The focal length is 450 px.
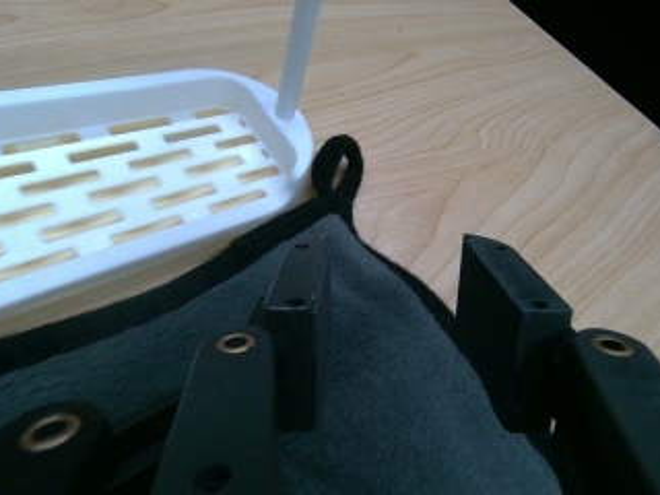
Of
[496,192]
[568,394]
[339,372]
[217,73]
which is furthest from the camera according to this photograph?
[496,192]

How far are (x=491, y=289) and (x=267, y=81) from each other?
0.568 feet

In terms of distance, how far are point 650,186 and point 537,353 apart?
0.265m

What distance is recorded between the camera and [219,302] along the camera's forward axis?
12.5 cm

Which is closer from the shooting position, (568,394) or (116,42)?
(568,394)

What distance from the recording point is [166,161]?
159 millimetres

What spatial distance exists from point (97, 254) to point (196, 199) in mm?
37

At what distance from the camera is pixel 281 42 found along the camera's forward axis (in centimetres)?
24.2

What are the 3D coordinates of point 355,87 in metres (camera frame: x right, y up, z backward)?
(0.014, 0.086, -0.239)

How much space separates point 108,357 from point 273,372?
5.5 cm

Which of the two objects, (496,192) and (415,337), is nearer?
(415,337)

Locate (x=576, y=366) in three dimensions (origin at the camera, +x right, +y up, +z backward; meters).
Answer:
(0.037, -0.018, -0.065)

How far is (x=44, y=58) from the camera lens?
0.613 ft

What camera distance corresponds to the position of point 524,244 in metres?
0.207

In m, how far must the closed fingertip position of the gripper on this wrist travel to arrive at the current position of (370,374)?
0.031

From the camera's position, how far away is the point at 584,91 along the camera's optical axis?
0.320 meters

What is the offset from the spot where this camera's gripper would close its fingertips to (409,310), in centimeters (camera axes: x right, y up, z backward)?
(1.0, -1.4, -3.0)

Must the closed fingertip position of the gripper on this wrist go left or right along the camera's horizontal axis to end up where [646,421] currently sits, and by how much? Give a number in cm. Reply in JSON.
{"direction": "right", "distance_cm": 2.2}

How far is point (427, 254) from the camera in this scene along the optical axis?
0.608 ft

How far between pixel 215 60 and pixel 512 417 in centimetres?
20.4

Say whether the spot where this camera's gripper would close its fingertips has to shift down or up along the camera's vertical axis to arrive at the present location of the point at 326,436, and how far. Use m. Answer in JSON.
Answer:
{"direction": "down", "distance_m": 0.038}

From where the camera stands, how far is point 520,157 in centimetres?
24.6

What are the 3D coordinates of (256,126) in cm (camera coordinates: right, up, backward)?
(-2.8, 4.7, -17.6)

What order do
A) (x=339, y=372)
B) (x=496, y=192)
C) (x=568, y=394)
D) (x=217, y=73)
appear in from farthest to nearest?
(x=496, y=192) → (x=217, y=73) → (x=339, y=372) → (x=568, y=394)

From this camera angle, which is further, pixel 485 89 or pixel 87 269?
pixel 485 89

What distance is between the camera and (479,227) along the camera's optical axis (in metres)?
0.203
